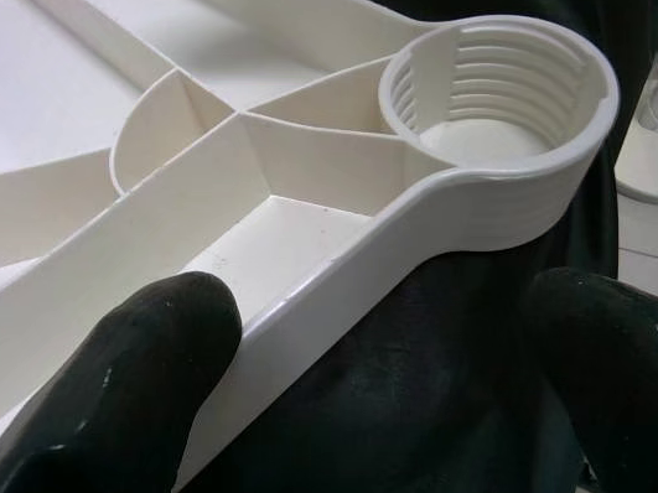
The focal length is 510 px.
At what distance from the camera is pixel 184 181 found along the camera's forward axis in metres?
0.134

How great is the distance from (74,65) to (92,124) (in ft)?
0.142

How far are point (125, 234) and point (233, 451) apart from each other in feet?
0.191

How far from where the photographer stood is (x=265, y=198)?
0.154 meters

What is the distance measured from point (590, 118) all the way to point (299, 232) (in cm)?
8.2

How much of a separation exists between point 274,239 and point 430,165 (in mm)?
50

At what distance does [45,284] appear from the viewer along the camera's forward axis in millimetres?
137

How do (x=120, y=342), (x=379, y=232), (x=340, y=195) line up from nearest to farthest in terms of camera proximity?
(x=120, y=342)
(x=379, y=232)
(x=340, y=195)

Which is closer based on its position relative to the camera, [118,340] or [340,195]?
[118,340]

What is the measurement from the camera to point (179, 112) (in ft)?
0.511

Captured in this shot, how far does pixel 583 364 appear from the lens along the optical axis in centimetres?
7.5

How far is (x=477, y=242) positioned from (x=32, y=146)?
147 mm

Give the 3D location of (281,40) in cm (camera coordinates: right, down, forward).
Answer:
(-1.8, -7.9, 19.7)

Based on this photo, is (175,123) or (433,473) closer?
(433,473)

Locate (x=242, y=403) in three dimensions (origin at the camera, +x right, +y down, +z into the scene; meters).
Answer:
(-0.017, 0.031, 0.099)

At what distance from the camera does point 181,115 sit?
15.6cm

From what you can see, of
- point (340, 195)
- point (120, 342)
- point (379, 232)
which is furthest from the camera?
point (340, 195)

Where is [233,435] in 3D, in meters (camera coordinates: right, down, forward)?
(-0.020, 0.039, 0.103)

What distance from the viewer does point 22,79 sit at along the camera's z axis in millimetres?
200

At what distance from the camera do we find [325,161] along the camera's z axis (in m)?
0.137

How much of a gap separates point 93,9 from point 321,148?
0.396 feet

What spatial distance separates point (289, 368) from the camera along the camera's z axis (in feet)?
0.351
